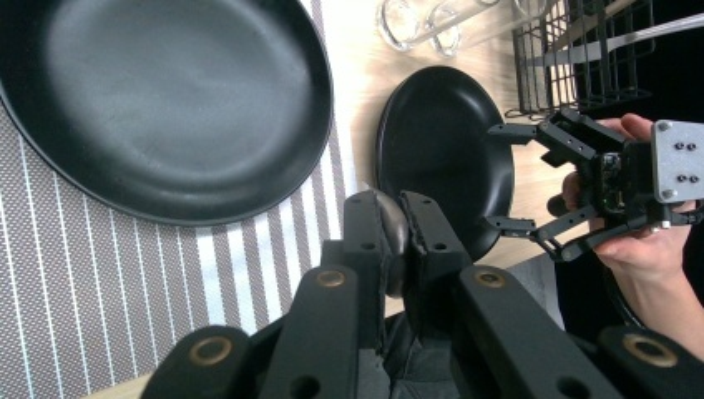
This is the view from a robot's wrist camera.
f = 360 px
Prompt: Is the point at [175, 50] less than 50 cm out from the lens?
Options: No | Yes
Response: Yes

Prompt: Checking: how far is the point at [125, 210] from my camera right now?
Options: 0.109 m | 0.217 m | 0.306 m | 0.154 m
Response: 0.217 m

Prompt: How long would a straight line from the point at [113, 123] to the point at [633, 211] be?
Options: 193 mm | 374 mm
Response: 374 mm

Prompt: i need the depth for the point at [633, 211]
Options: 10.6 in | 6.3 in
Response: 10.6 in

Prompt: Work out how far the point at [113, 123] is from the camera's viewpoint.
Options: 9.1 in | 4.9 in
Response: 9.1 in

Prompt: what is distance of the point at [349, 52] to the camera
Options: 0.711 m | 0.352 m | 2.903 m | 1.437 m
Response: 0.352 m

